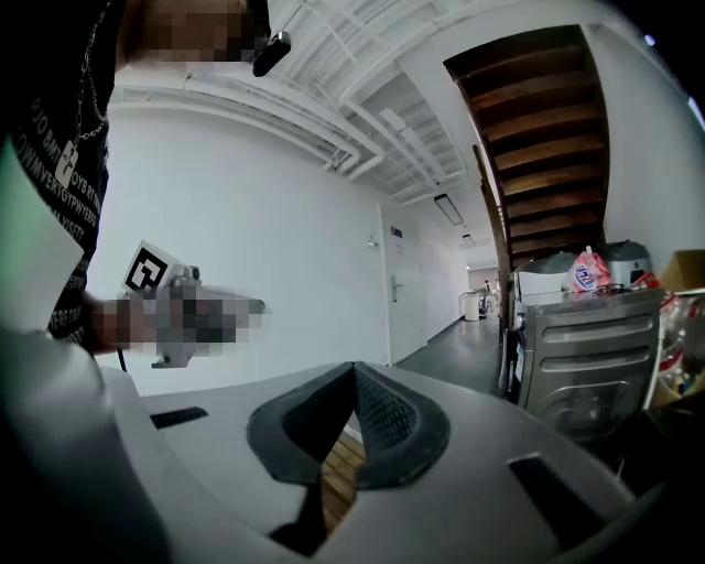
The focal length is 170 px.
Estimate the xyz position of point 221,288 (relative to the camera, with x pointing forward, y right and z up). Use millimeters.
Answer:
(862, -803, -32)

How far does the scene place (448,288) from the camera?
3.782m

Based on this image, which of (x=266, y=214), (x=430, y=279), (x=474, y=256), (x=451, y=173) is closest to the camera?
(x=266, y=214)

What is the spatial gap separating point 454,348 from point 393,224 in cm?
213.9

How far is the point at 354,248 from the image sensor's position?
1.672 metres

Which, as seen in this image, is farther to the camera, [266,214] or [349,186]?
[349,186]

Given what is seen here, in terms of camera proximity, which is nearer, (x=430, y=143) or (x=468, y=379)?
(x=468, y=379)

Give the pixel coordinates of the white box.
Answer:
(541,278)

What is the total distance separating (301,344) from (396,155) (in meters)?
2.294

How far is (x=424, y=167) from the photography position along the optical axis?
6.113 ft

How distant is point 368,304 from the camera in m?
1.731

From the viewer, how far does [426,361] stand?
197.2 centimetres

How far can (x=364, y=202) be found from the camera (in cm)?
187.1

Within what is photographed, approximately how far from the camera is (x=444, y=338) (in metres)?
2.863

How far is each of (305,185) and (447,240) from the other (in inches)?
166.49

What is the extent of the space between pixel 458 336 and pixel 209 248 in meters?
3.863

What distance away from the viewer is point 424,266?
9.347 feet

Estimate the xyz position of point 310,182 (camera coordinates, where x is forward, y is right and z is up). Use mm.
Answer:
(1378, -399, 935)
